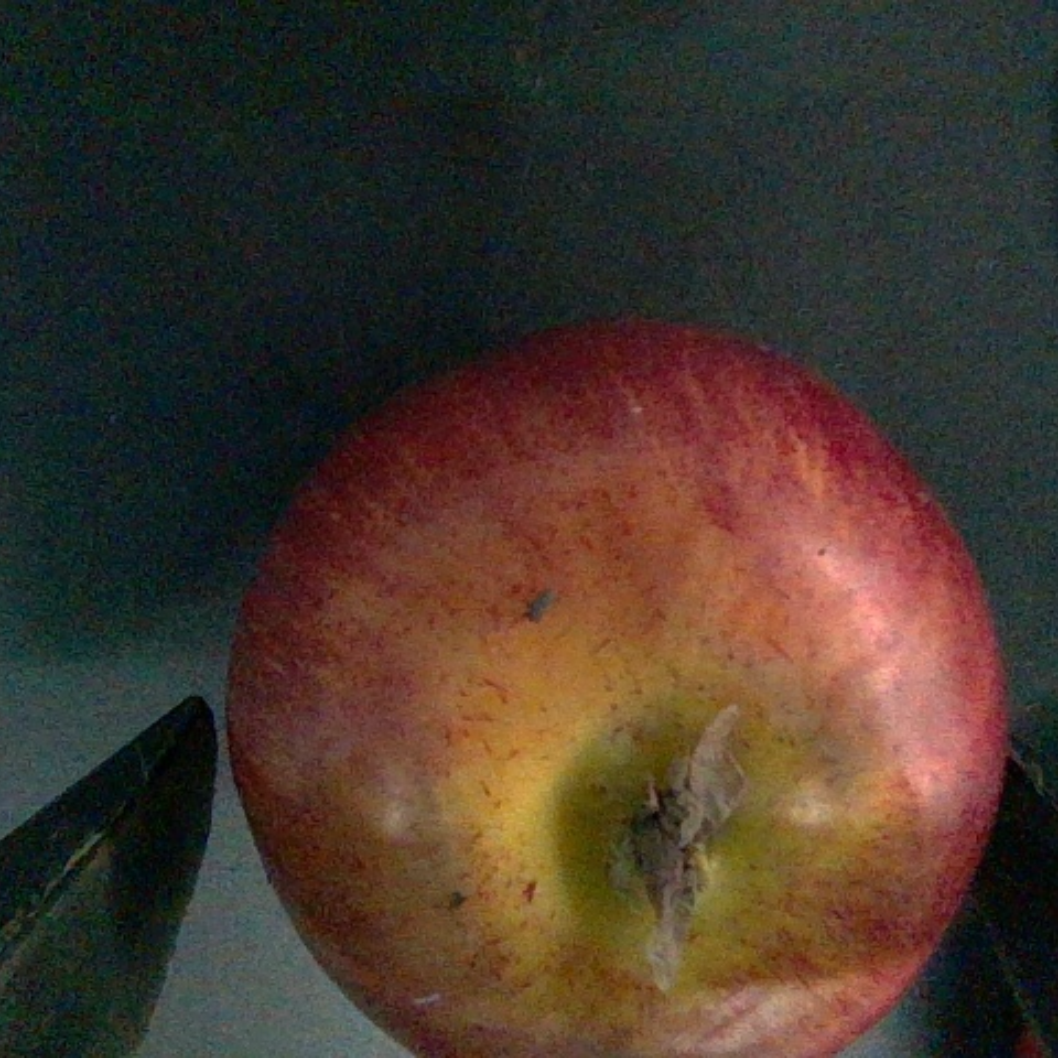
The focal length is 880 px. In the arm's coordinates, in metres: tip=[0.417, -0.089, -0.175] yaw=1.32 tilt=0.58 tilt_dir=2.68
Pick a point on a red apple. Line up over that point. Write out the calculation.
Red apple: at (613, 664)
Going straight down, the gripper lands at: (572, 736)
Gap right in the picture ≈ -0.005 m (measured in the arm's xy plane; from this camera angle, the point appears right of the landing spot)
Gap up in the picture ≈ 0.012 m
Picture right, in the arm's axes = (cos(yaw), sin(yaw)) = (cos(1.32), sin(1.32)) = (0.248, 0.969)
Picture up, in the arm's axes = (-sin(yaw), cos(yaw)) = (-0.969, 0.248)
Move = gap right * picture right + gap up * picture up = -0.005 * (0.248, 0.969) + 0.012 * (-0.969, 0.248) = (-0.013, -0.002) m
New position = tip + move = (0.417, -0.089) + (-0.013, -0.002) = (0.404, -0.091) m
Length of the move = sqrt((-0.013)^2 + (-0.002)^2) = 0.013 m
Lined up already (within 0.02 m)? 0.013 < 0.02, so yes
